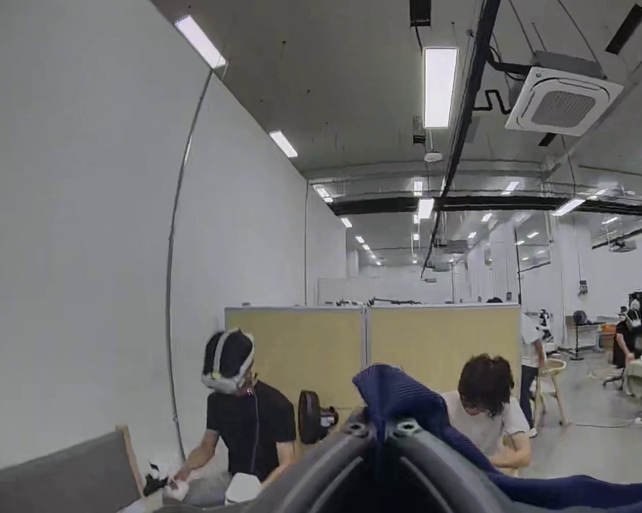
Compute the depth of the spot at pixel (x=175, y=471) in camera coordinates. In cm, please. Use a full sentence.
The estimated depth of the spot at pixel (x=175, y=471) from the camera is 131.8 centimeters.
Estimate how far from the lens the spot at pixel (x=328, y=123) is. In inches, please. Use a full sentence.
The spot at pixel (x=328, y=123) lies at roughly 236.8 inches from the camera.
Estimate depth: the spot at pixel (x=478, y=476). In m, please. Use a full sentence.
Seen from the camera, the spot at pixel (x=478, y=476) lies at a depth of 0.055 meters.
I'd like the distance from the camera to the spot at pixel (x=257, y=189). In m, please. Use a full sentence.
The camera is separated from the spot at pixel (x=257, y=189) by 2.724 meters.
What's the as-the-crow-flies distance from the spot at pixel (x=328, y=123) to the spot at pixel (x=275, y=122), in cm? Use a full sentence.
A straight line from the spot at pixel (x=328, y=123) to the spot at pixel (x=275, y=122) would be 112.9 centimeters long.
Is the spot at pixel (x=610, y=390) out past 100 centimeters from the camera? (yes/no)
Yes
